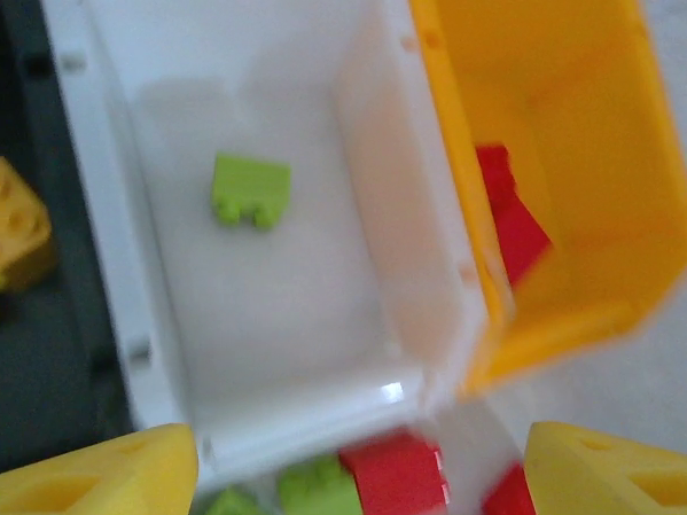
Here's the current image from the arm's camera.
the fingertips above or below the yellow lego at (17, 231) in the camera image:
below
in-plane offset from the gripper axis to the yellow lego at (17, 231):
left by 12.0 cm, up by 1.8 cm
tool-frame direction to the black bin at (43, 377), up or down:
down
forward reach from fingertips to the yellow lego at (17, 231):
8.0 cm
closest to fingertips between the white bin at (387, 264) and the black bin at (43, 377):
the white bin
